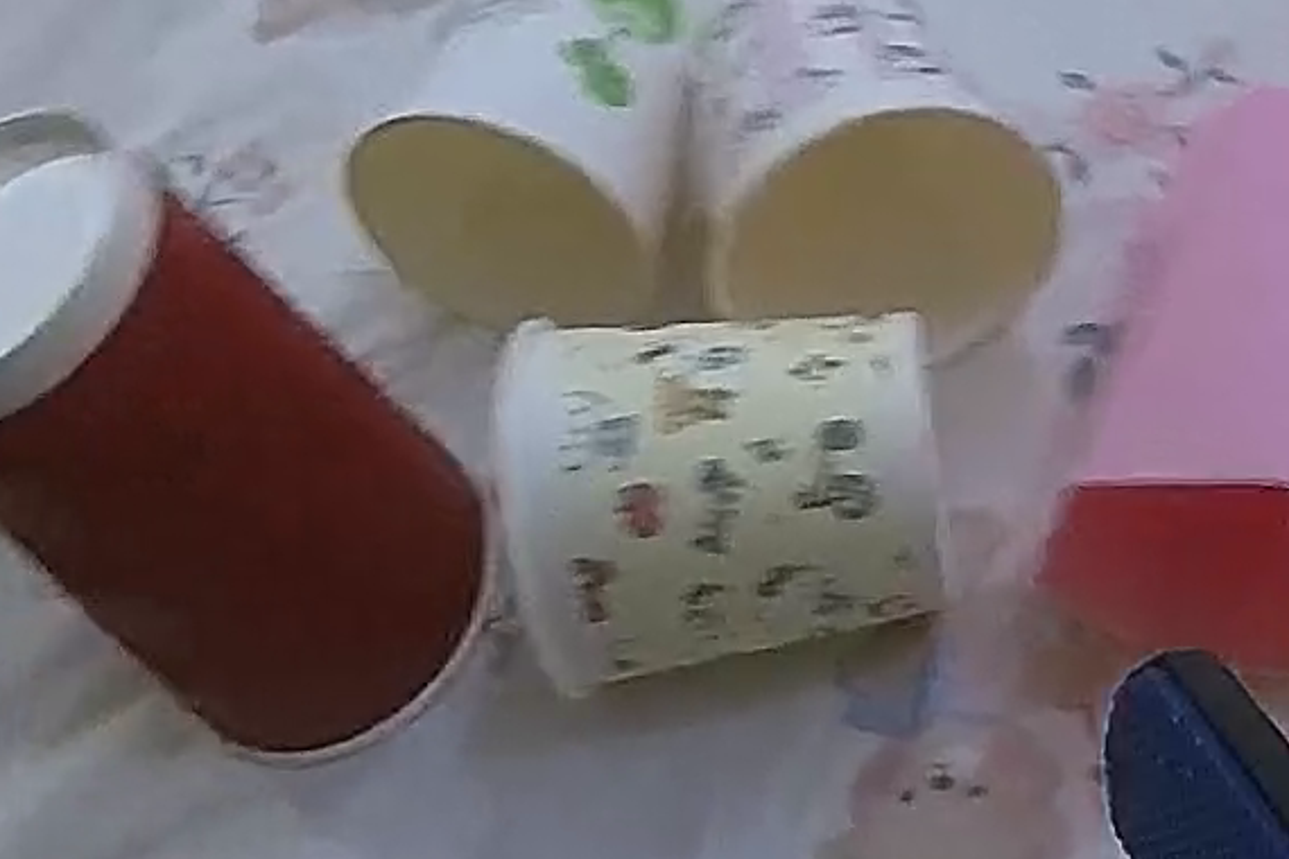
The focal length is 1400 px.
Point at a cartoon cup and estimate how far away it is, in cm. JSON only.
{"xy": [722, 484], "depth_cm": 22.0}
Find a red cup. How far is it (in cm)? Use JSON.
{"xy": [118, 392], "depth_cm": 21.0}
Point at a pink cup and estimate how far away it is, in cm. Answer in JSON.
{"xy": [1249, 496], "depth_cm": 18.1}
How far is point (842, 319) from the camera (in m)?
0.239
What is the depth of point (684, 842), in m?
0.238
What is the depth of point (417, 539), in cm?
26.6
